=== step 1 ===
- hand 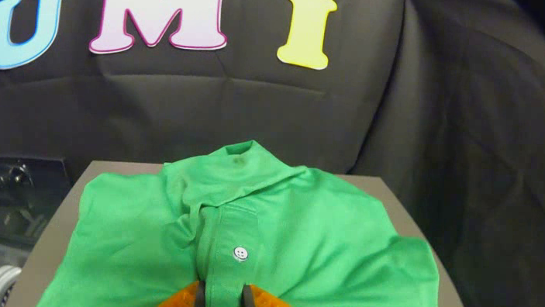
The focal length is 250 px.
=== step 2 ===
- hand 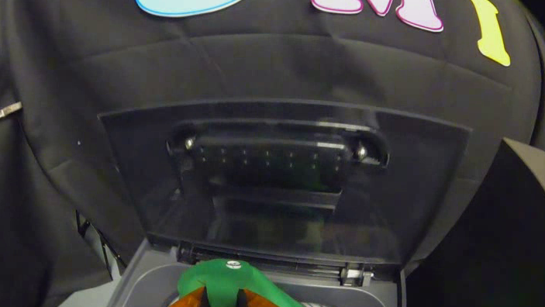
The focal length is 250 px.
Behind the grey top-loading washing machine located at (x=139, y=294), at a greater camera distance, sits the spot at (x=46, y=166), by 14.6 inches.
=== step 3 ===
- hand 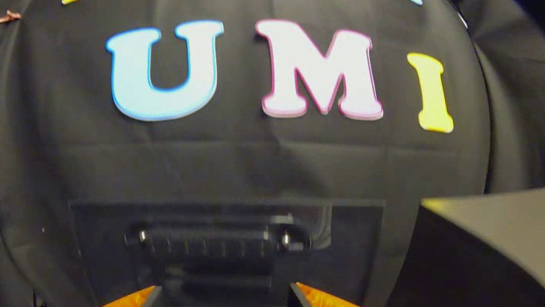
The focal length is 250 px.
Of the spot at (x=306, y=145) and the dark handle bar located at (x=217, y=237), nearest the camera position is the dark handle bar located at (x=217, y=237).
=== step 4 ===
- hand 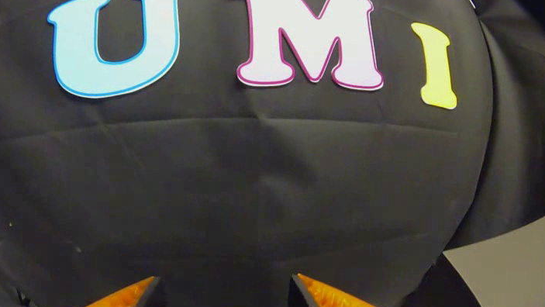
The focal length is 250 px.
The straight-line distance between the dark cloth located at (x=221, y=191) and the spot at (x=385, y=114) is 17.5 inches.
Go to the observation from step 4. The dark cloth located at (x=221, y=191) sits 20.7 inches from the camera.
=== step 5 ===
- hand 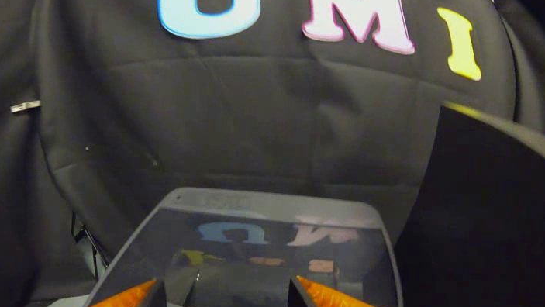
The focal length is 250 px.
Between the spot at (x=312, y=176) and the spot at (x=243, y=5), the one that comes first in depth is the spot at (x=243, y=5).
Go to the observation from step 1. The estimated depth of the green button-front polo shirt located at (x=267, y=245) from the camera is 6.6 inches.
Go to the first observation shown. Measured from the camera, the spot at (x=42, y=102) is 18.5 inches away.
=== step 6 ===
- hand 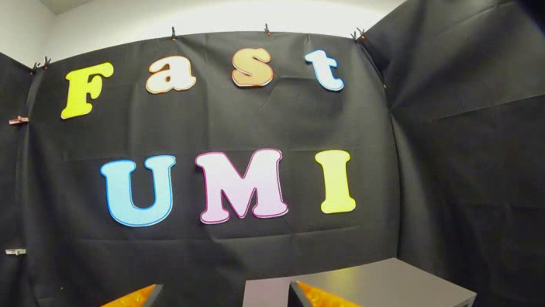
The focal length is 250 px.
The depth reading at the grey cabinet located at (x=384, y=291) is 14.8 inches.
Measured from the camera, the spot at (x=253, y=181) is 39.5 inches away.
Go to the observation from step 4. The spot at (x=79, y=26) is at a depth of 14.3 inches.
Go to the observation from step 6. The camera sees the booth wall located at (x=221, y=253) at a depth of 35.0 inches.
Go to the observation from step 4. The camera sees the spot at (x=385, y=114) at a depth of 22.7 inches.
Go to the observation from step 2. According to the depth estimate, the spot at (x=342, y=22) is 18.9 inches from the camera.
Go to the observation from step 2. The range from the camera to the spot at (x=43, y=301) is 20.7 inches.
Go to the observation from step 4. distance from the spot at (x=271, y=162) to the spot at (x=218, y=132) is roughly 5.2 inches
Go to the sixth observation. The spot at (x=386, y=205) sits 40.9 inches from the camera.
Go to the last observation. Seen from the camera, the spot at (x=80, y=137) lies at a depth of 35.5 inches.
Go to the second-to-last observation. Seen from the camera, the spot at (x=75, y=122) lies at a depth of 26.0 inches.
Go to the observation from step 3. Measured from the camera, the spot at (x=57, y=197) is 20.9 inches away.
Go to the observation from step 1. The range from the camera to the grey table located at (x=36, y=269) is 4.3 inches.
